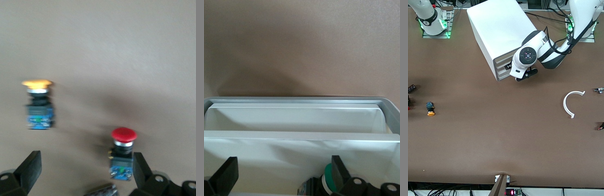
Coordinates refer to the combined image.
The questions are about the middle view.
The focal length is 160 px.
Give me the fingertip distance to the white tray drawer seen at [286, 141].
About 1.9 cm.

